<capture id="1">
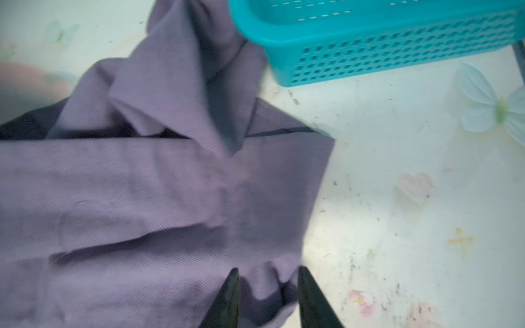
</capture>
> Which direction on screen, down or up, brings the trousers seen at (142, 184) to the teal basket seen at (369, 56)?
up
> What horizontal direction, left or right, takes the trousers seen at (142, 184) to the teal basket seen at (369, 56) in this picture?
right
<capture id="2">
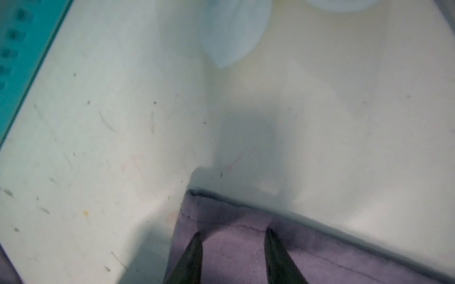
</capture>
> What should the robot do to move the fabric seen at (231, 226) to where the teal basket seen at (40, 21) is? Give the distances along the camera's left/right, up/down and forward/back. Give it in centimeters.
9.9 left; 10.8 up; 1.8 back
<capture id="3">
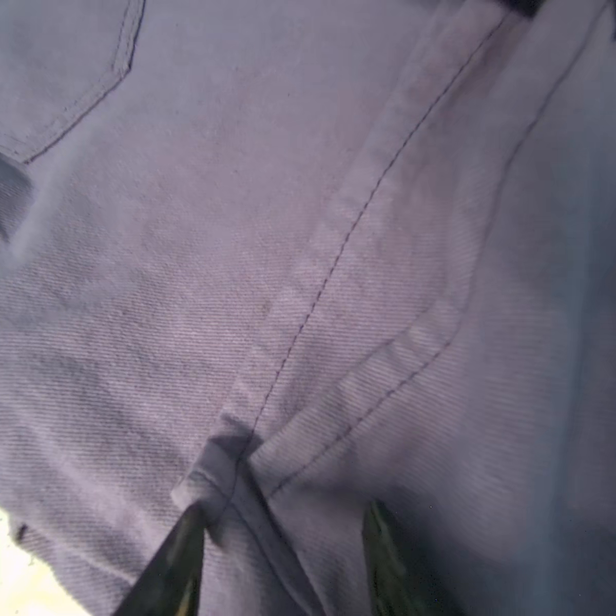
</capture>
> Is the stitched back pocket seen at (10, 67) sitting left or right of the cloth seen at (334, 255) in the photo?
left
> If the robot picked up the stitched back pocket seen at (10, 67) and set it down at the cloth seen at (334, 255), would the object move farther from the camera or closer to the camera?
closer
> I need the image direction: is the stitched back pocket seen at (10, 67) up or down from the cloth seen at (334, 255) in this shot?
up
